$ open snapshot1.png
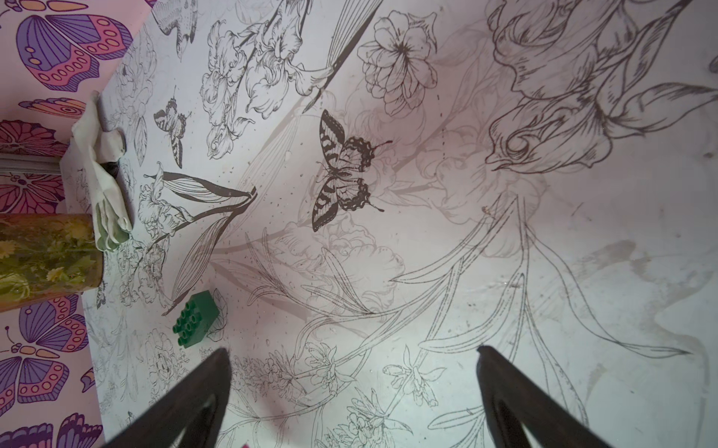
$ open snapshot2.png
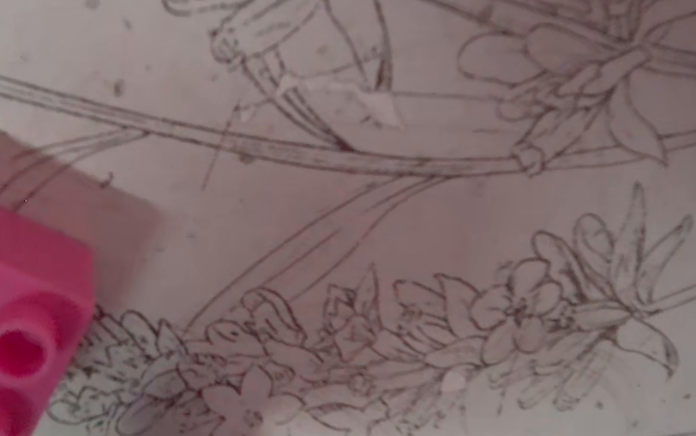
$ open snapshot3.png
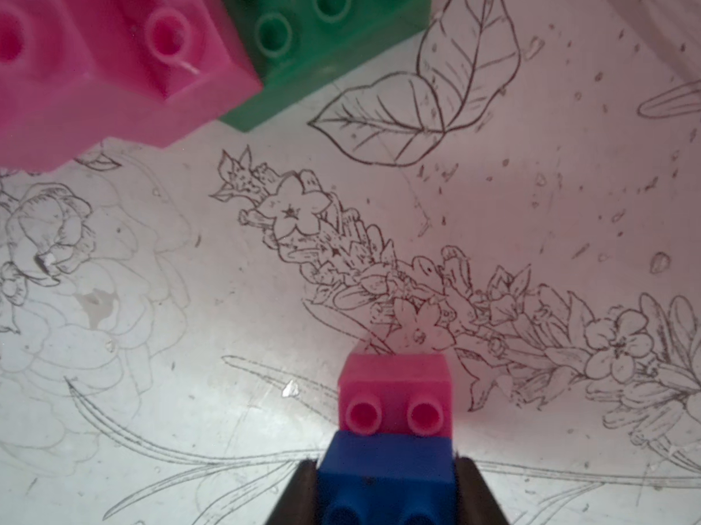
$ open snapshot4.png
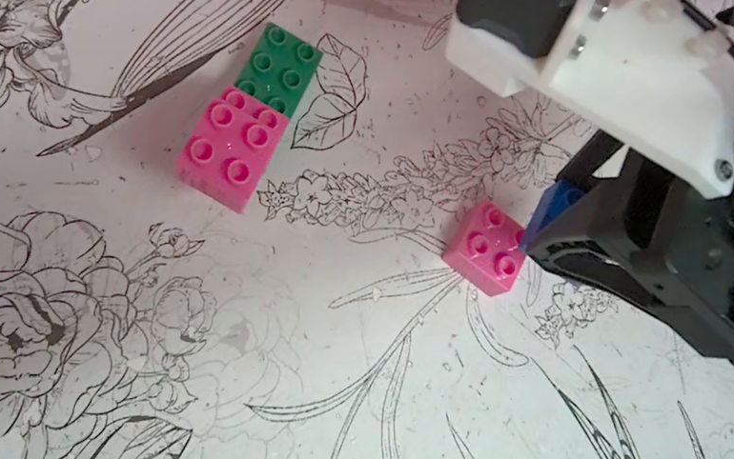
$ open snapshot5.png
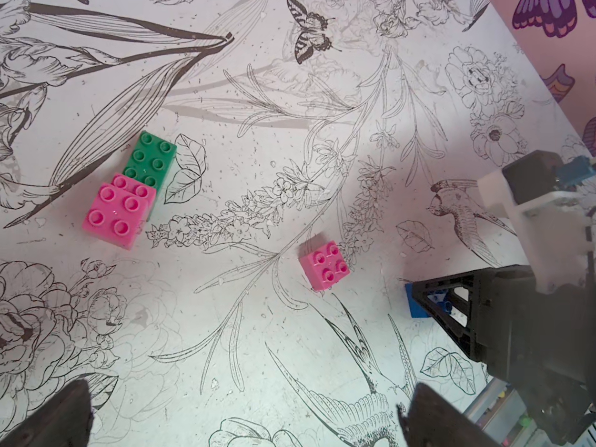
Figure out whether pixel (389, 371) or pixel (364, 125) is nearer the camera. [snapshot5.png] Pixel (389, 371) is closer to the camera.
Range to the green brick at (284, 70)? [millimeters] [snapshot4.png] I'd say 305 mm.
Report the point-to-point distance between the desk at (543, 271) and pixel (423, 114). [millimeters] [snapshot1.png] Looks like 110 mm.
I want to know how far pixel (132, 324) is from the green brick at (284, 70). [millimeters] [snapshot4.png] Roughly 129 mm in a straight line.
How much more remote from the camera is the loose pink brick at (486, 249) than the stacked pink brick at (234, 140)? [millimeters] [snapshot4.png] It's 62 mm farther away.
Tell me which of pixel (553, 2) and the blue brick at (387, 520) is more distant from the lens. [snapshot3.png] Looks like pixel (553, 2).
